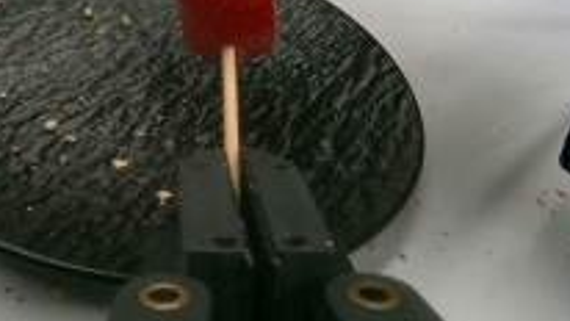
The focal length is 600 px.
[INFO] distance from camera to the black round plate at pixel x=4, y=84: 207 millimeters
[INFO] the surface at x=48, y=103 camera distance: 207 millimeters
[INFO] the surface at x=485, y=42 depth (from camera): 357 millimeters
